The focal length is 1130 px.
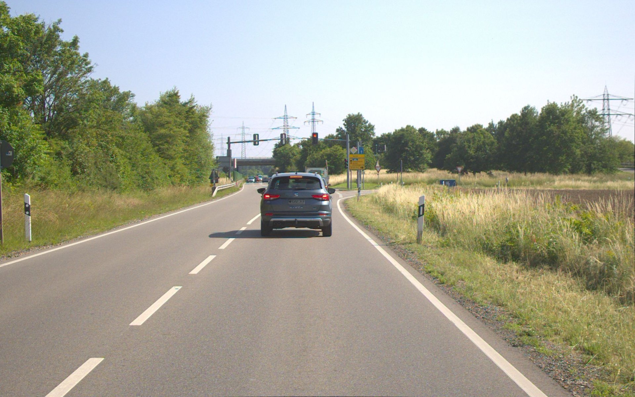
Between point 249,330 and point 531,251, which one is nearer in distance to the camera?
point 249,330

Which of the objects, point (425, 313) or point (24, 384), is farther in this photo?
point (425, 313)

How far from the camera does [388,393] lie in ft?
26.1

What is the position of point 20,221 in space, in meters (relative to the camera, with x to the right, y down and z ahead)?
(-6.17, 0.56, 23.71)

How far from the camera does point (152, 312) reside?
40.9 ft

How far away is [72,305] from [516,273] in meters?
8.27

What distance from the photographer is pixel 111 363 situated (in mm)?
9196

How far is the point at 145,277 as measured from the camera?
16.8 meters

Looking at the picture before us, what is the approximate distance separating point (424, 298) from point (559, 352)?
14.3 feet

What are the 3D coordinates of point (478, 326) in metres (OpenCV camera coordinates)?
(1.66, 1.34, 11.55)

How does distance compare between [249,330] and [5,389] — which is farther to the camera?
[249,330]

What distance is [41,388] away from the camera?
8.06 meters

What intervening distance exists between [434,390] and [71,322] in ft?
15.9

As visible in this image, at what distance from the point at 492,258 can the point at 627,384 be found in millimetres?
12099

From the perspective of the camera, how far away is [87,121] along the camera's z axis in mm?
48069

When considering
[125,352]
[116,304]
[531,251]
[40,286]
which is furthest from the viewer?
[531,251]

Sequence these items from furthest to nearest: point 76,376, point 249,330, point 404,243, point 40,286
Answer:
point 404,243, point 40,286, point 249,330, point 76,376

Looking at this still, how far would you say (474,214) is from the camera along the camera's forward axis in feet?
90.9

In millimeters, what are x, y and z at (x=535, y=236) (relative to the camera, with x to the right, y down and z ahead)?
(4082, 762, 20982)

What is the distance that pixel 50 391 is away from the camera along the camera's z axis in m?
7.97

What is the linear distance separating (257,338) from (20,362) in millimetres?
2331

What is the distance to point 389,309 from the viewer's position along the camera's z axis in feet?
42.7

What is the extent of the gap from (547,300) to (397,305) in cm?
244
